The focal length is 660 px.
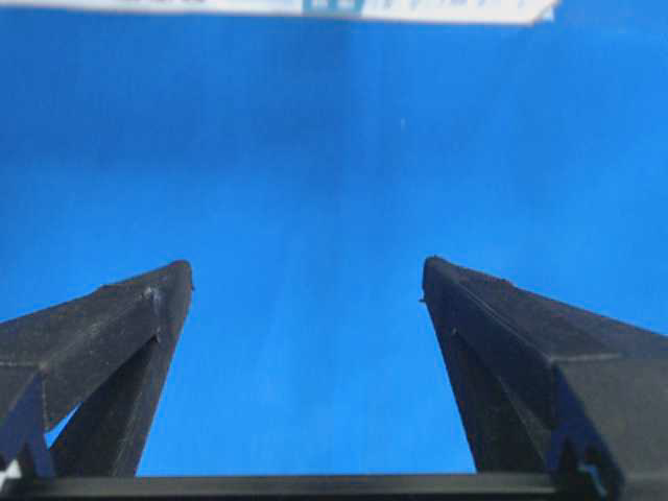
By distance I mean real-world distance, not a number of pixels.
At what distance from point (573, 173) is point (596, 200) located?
0.015m

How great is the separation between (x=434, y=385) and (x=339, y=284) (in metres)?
0.056

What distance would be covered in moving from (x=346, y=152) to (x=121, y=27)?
0.099 m

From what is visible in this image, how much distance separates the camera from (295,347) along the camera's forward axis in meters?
0.265

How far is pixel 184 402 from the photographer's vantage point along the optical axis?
0.871 ft

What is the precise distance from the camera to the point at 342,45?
25.8cm

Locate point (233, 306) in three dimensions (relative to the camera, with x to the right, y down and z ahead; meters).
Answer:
(-0.035, 0.024, 0.264)

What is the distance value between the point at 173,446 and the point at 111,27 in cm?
16.6

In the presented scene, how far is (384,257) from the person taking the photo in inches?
10.41

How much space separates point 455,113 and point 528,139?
3.1 cm

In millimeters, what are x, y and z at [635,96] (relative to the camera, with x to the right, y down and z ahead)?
(126, -60, 265)

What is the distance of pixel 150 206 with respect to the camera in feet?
0.856

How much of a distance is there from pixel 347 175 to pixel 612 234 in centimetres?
11.1

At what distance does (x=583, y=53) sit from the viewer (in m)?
0.263

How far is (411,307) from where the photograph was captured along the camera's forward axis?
0.266 metres

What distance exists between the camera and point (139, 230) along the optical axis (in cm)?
26.1

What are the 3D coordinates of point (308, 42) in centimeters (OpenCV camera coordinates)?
(-0.5, -7.9, 25.7)

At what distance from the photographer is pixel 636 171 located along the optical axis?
0.879 ft
